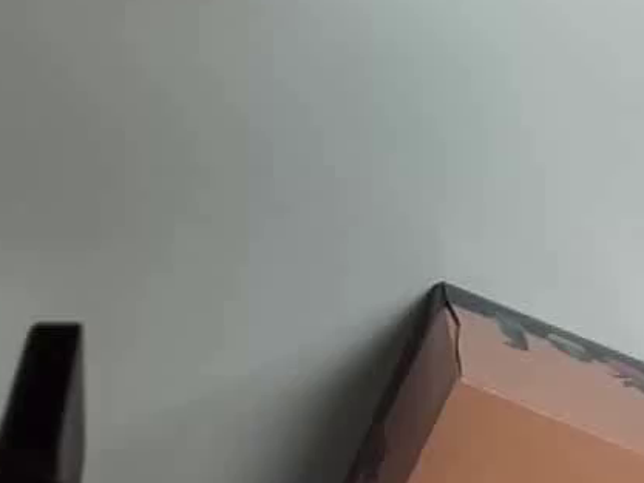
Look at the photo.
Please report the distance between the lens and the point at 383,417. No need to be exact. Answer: Around 528 millimetres.
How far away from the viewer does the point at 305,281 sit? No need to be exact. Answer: Around 538 millimetres.
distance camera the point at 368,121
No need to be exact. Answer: Around 516 millimetres.
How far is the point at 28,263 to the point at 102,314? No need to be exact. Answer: Around 44 millimetres.
